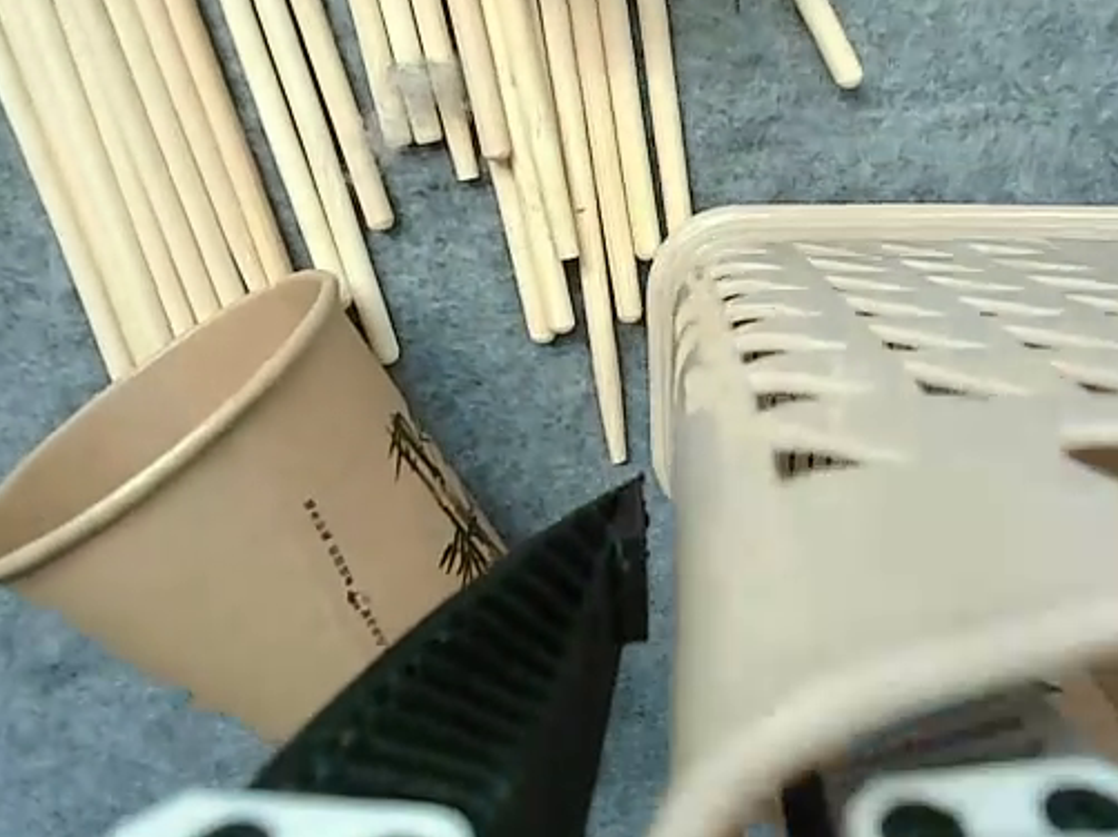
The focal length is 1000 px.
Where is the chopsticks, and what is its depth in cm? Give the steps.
Location: (194, 74)
Endpoints: (10, 119), (210, 46)
Size in pixels = sqrt((210 - 10)^2 + (119 - 46)^2) = 213 px
Real size ≈ 4.4 cm
Distance = focal length * real size / size in pixels = 1000 * 4.4 / 213 = 20.7 cm
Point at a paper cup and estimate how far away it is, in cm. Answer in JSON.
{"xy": [239, 497], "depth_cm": 16.5}
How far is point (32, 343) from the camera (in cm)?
21.7
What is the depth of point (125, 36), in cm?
19.8
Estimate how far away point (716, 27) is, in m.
0.201
